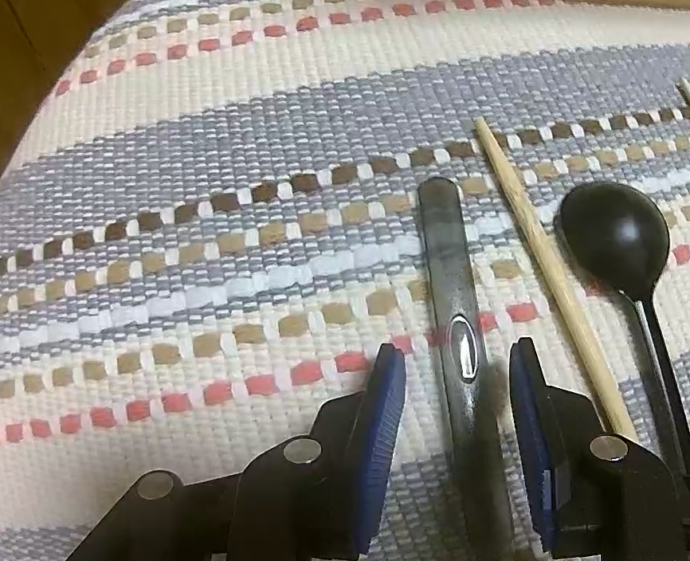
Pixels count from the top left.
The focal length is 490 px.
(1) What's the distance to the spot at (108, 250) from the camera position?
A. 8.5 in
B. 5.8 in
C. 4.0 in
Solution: B.
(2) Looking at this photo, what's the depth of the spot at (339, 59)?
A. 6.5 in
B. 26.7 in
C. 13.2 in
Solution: A.
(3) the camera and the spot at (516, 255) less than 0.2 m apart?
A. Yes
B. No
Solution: A.
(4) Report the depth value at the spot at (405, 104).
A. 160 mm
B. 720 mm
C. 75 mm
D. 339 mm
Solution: A.
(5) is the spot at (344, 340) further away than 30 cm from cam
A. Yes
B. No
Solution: B.
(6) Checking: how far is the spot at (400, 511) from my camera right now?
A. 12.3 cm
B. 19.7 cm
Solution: A.
